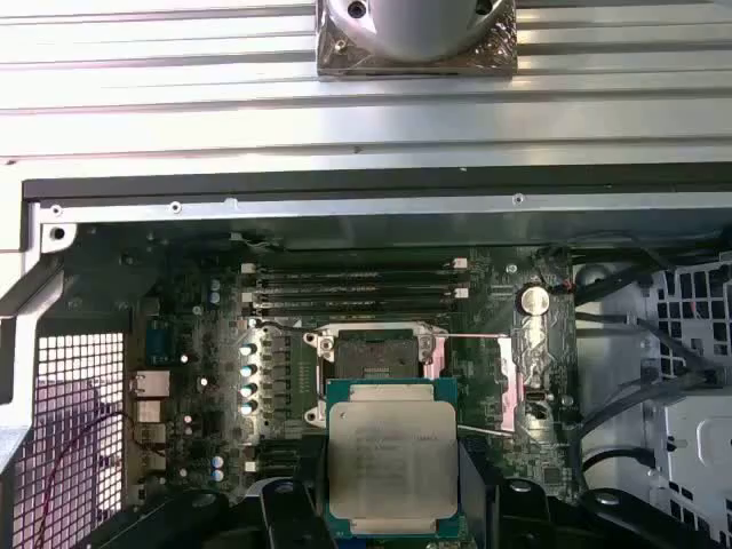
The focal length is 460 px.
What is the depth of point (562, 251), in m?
0.325
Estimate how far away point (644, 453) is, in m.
0.322
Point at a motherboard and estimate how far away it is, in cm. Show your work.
Location: (253, 328)
Endpoints: (135, 374), (577, 374)
Span in pixels = 577 − 135 = 442 px
True span ≈ 30.1 cm
Depth = focal length × true span / span in pixels = 460 × 30.1 / 442 = 31.3 cm
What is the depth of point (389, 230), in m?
0.275
